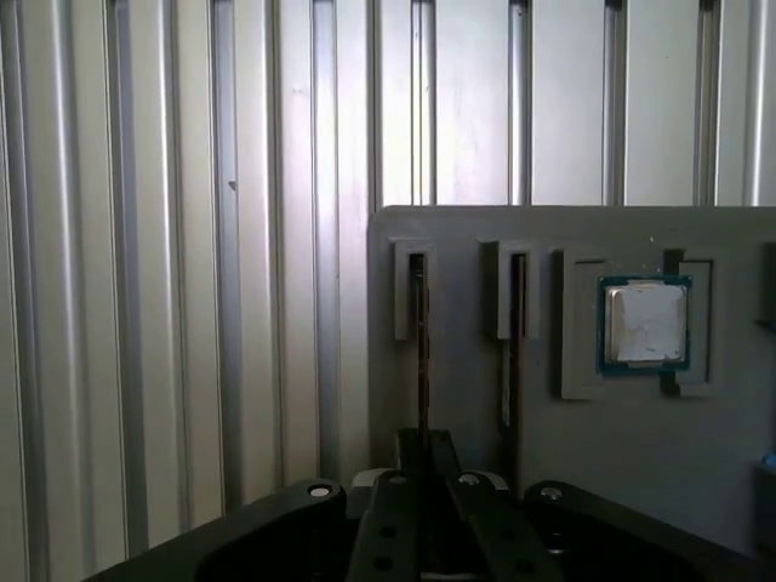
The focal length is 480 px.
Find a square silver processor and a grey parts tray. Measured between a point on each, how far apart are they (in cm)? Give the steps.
Square silver processor: pixel (645, 334), depth ≈ 17.9 cm
Grey parts tray: pixel (667, 441), depth ≈ 19.4 cm
Gap in the image plane ≈ 4.8 cm
Depth gap = 19.4 - 17.9 = 1.5 cm
Distance = √(gap in the image plane² + depth gap²) = √(4.8² + 1.5²) = 5.0 cm
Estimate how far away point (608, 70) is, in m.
0.194
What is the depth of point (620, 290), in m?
0.177
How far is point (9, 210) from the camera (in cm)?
18.5
